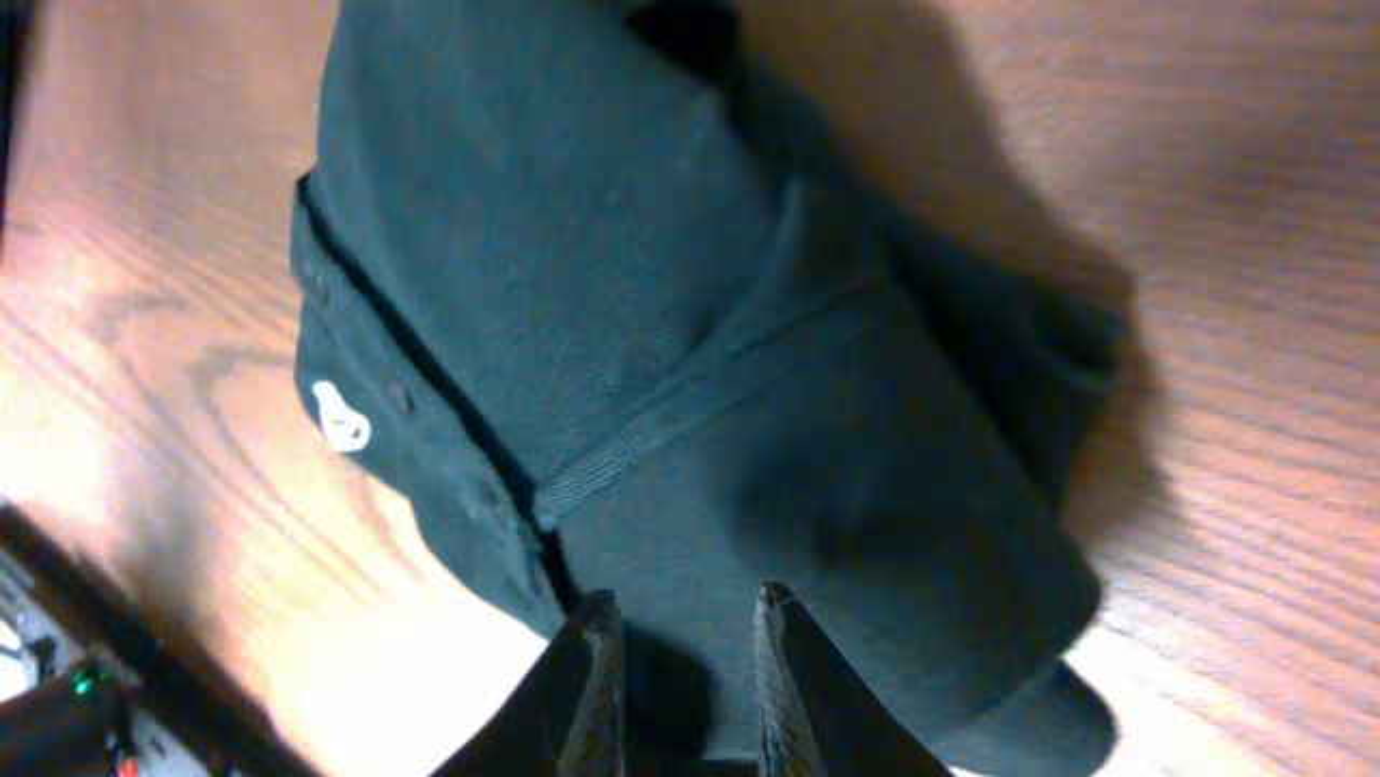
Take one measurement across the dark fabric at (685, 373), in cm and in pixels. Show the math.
Physical size ≈ 18.1 cm
Edge pixels: (324, 88), (1056, 665)
Size in the image = √((1056 − 324)² + (665 − 88)²) = 932 px
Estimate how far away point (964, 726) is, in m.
0.113
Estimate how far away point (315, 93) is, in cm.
25.2
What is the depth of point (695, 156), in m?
0.121
